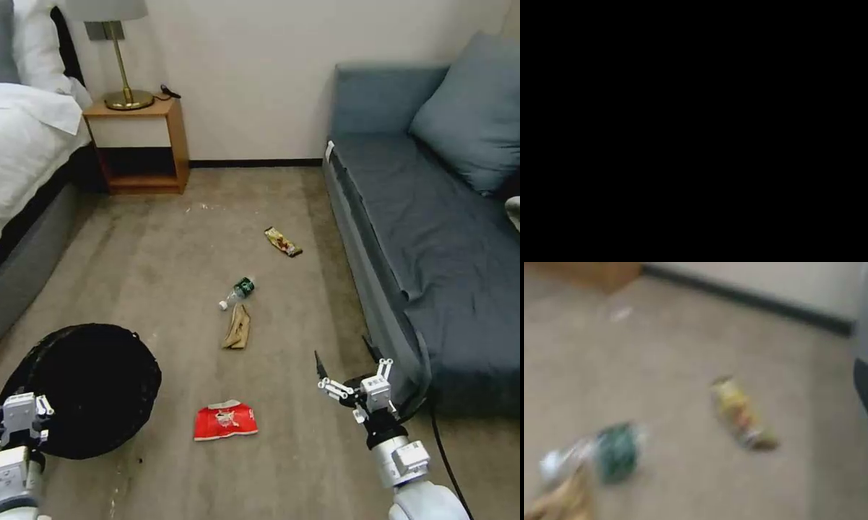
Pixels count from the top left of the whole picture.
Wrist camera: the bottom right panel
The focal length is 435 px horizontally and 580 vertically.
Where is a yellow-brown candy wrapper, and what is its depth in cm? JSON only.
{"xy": [742, 413], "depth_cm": 92.9}
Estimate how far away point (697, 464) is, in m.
0.78
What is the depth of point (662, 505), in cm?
67.6
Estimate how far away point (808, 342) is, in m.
1.44
